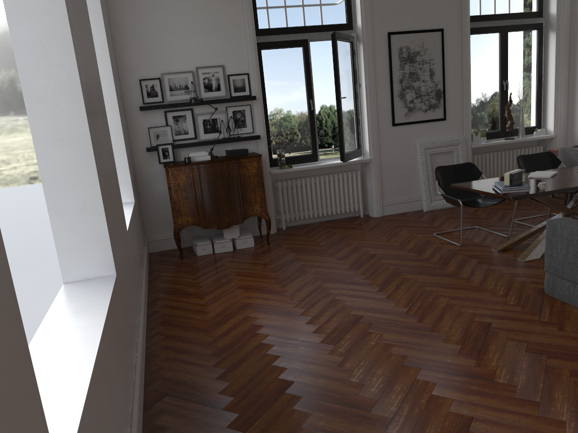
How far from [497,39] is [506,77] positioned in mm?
609

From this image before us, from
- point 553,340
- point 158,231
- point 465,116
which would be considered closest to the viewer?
point 553,340

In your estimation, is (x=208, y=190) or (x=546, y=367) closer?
(x=546, y=367)

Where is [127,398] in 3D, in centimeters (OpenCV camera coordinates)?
(-85, 91, 265)

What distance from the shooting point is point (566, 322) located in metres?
3.72

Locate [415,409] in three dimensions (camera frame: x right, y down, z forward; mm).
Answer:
(726, 1045, 2867)

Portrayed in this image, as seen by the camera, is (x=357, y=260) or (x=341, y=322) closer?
(x=341, y=322)

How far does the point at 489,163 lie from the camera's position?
26.9 feet

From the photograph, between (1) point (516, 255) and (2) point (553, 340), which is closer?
(2) point (553, 340)

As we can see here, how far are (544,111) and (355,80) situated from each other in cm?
343

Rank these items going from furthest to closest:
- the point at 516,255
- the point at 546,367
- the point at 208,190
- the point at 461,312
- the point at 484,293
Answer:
the point at 208,190 → the point at 516,255 → the point at 484,293 → the point at 461,312 → the point at 546,367

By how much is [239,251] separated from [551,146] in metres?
5.55

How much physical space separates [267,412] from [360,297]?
6.07ft

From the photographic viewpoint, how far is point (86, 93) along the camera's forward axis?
2.93 m

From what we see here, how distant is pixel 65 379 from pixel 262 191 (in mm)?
4827

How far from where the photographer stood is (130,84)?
6.42 m

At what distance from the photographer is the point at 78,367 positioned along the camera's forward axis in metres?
1.87

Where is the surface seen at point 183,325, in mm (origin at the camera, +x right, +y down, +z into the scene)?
(-919, 853, 4367)

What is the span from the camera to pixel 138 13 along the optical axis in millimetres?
6284

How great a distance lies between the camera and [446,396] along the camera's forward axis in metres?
2.96

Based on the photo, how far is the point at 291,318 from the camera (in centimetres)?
428

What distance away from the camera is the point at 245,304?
4704mm

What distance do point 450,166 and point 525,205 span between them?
6.52ft
